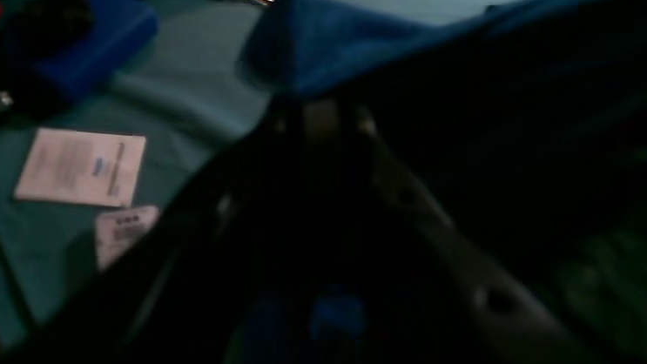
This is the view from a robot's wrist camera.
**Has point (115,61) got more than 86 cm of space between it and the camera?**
no

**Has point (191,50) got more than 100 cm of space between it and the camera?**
no

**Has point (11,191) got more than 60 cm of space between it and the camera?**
no

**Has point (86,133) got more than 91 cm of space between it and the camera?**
no

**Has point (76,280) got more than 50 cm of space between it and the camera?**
no

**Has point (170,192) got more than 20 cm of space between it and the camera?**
yes

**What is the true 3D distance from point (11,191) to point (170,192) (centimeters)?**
12.3

